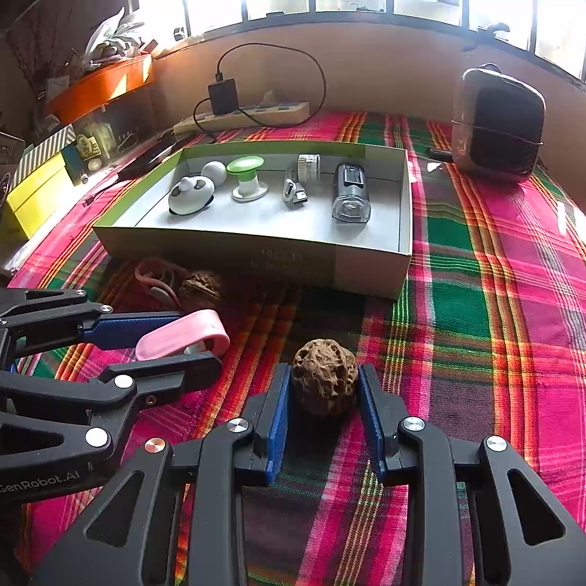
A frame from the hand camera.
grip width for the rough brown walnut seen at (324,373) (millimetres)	26
